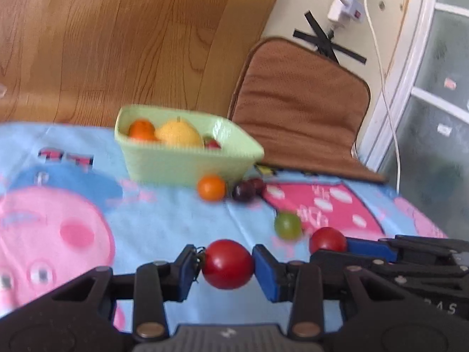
Q: Looking at this photo, which side of the orange fruit located at 210,188 holds the green tomato located at 287,221, right or left?
A: Right.
Q: From the camera's viewpoint, should the green tomato located at 287,221 be moved right or left to close the sideways gap to the large yellow fruit located at 175,132?
A: Left.
